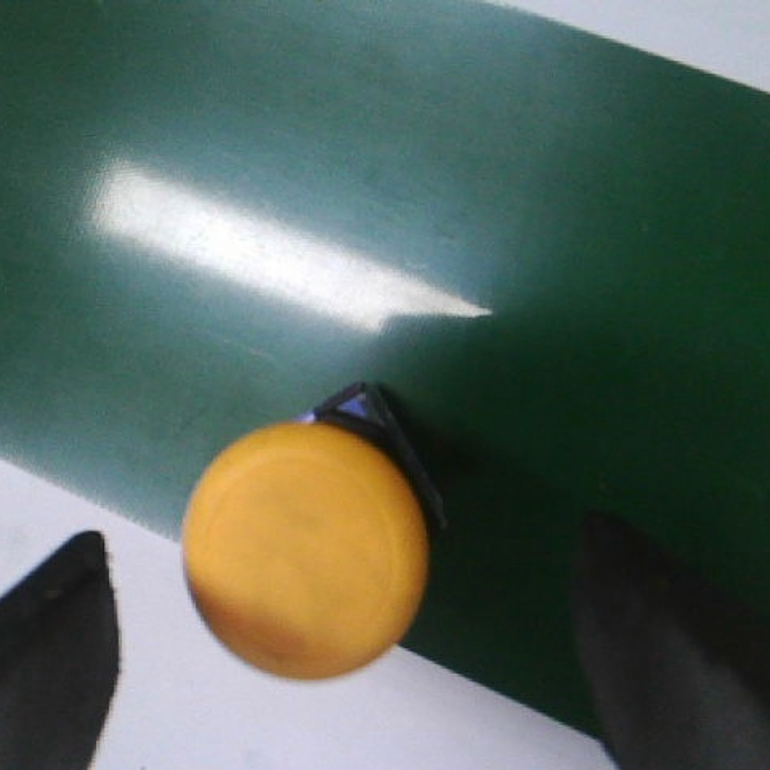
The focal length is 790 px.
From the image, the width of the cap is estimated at 35 mm.
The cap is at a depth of 107 mm.
